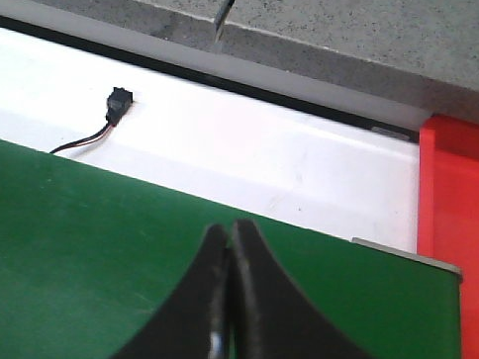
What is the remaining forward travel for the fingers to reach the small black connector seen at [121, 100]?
About 368 mm.
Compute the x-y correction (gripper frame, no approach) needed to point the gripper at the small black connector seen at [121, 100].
The gripper should go 111 mm left and 74 mm down.
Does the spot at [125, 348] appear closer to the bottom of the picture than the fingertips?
Yes.
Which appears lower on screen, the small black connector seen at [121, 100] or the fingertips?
In the image, the fingertips appear lower than the small black connector seen at [121, 100].
